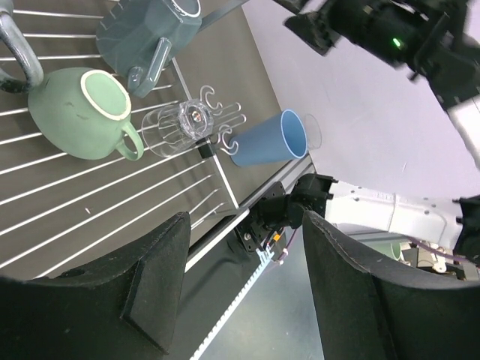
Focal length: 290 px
- If this photo were flipped left-to-right, would the mint-green mug be to the left or right of the blue tumbler?
- Right.
- Reading this photo right to left, which comes first, the blue tumbler or the mint-green mug?
- The blue tumbler.
- Imagine walking toward the camera from a point far beyond both objects along its line of sight. Which would you reach second, the blue tumbler or the mint-green mug?
- The mint-green mug.
- If the lens is focused on the blue tumbler, should I tell the photographer to turn the focus nearer or farther to sharpen the mint-green mug?
- Nearer.
